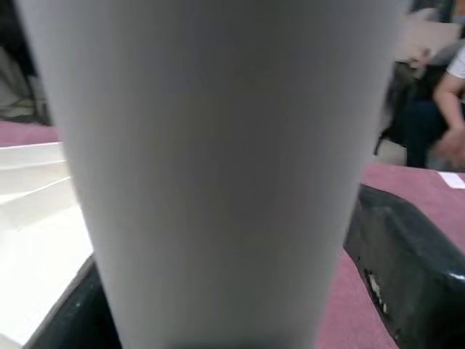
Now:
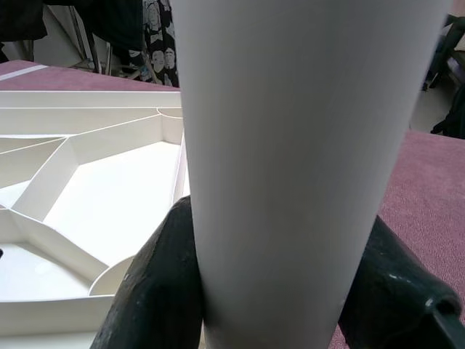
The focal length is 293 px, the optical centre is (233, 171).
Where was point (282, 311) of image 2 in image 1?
out of view
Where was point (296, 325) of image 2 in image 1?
out of view
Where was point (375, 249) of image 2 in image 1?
on the gripper
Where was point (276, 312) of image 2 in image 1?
out of view
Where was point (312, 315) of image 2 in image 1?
out of view
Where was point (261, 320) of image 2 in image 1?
out of view
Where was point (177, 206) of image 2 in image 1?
on the gripper
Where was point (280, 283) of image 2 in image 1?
out of view
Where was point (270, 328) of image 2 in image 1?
out of view
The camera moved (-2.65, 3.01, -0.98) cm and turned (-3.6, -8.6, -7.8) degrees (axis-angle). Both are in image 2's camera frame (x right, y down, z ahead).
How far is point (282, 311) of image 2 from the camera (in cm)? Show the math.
In image 1: out of view, so can't triangulate
Depth ≈ 5.9 cm
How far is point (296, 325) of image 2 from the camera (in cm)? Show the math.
In image 1: out of view, so can't triangulate
Depth ≈ 6.2 cm
